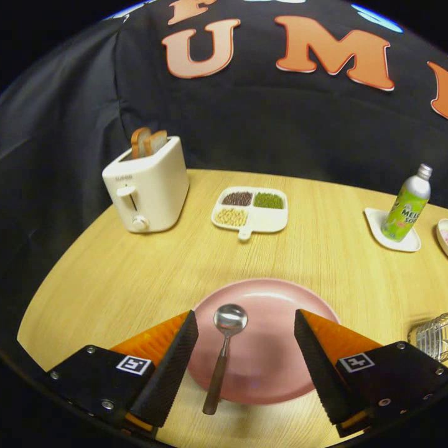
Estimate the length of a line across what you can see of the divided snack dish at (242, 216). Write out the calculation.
True span ≈ 15.9 cm
Opposite edges: (212, 210), (287, 217)
Apparent span = √((287 − 212)² + (217 − 210)²) = 75 px
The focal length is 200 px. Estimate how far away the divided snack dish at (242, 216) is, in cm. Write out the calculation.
Distance from the camera = focal length × true span ÷ apparent span = 200 × 15.9 ÷ 75 = 42.4 cm
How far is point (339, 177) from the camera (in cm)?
60.8
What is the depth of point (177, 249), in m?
0.364
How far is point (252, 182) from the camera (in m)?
0.569
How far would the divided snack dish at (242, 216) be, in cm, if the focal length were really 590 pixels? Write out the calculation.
Distance from the camera = focal length × true span ÷ apparent span = 590 × 15.9 ÷ 75 = 125.1 cm
